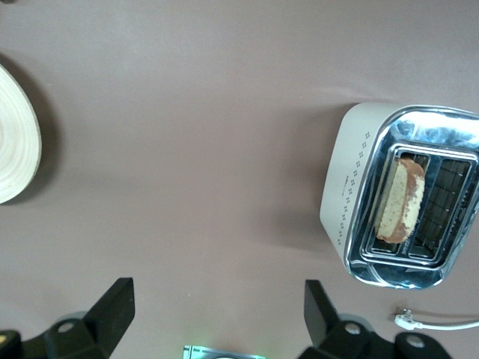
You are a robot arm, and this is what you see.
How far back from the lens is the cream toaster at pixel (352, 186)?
40.0 cm

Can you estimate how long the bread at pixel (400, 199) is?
10.9 cm

